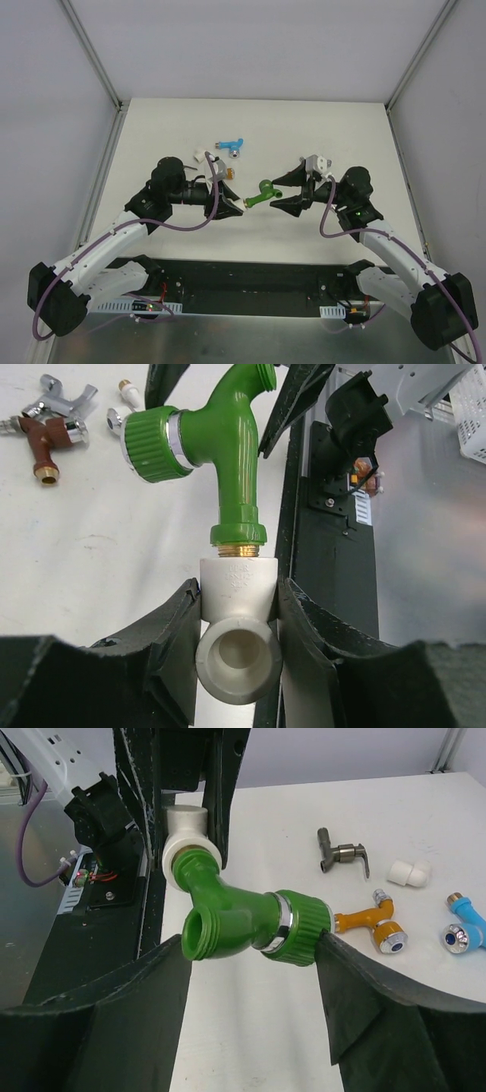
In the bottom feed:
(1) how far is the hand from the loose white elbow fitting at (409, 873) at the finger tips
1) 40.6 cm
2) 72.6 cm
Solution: 1
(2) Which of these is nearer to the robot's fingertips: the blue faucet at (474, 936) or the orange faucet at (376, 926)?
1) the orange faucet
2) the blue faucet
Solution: 1
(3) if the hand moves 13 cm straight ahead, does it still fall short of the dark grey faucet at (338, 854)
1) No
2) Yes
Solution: 2
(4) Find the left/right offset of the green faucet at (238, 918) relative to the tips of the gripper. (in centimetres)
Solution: 0.5 cm to the left
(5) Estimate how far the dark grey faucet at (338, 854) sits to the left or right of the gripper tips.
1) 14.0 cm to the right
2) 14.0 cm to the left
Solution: 1
